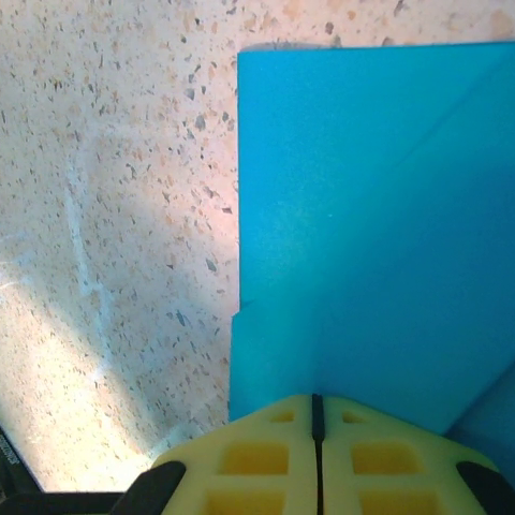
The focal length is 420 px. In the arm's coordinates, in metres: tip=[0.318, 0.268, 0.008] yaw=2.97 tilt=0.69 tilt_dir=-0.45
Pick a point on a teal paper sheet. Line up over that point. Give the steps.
Teal paper sheet: pixel (437, 193)
Spot straight below the gripper: (323, 415)
Offset right in the picture ≈ 0.025 m
Offset up in the picture ≈ 0.051 m
Picture right, in the arm's axes = (cos(yaw), sin(yaw)) = (cos(2.97), sin(2.97)) = (-0.985, 0.171)
Picture up, in the arm's axes = (-sin(yaw), cos(yaw)) = (-0.171, -0.985)
Move = offset right * picture right + offset up * picture up = 0.025 * (-0.985, 0.171) + 0.051 * (-0.171, -0.985) = (-0.033, -0.046) m
Target = tip + move = (0.318, 0.268) + (-0.033, -0.046) = (0.285, 0.222) m
Distance to move = sqrt((-0.033)^2 + (-0.046)^2) = 0.057 m
Lined up to begin with (within 0.02 m)? 0.057 >= 0.02, so no
